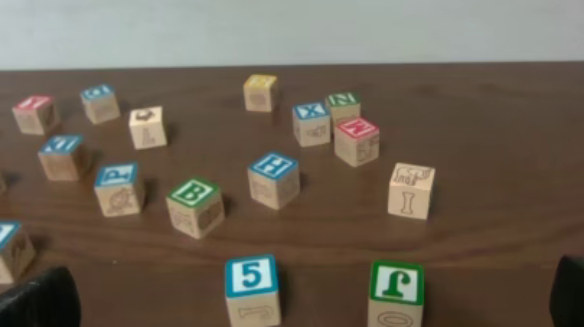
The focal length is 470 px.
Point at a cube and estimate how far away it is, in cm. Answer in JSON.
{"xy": [273, 173], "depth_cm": 36.3}
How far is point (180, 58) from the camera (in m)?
0.630
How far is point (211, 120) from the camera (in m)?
0.504
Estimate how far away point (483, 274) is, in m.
0.307
